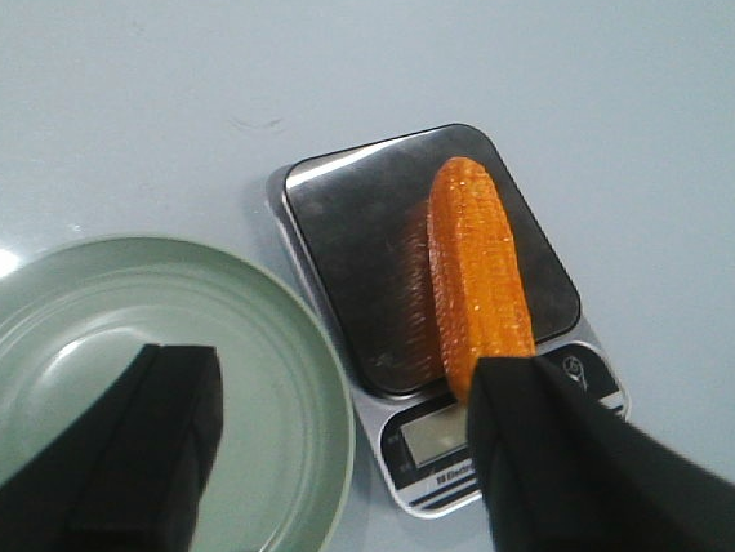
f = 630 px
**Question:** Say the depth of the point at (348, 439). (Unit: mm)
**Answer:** 302mm, roughly.

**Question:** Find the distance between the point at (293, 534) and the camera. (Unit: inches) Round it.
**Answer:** That's 12in.

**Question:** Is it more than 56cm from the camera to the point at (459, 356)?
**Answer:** nope

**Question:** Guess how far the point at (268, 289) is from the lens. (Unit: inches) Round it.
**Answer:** It's 13in away.

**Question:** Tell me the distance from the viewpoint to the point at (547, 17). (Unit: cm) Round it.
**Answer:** Depth: 50cm.

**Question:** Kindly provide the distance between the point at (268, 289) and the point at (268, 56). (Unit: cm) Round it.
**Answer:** Around 18cm.

